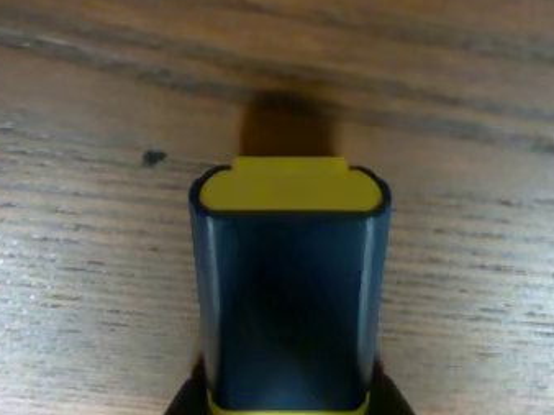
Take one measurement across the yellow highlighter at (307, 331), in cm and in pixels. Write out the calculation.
True size ≈ 2.3 cm
Endpoints: (200, 331), (376, 331)
Apparent size = 376 - 200 = 176 px
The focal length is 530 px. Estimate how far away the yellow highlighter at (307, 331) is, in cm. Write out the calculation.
Depth = focal length · true size / apparent size = 530 · 2.3 / 176 = 6.9 cm
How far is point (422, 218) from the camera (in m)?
0.080
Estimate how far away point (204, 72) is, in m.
0.069
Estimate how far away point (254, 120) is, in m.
0.072
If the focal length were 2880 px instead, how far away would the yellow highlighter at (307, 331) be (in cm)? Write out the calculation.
Depth = focal length · true size / apparent size = 2880 · 2.3 / 176 = 37.6 cm
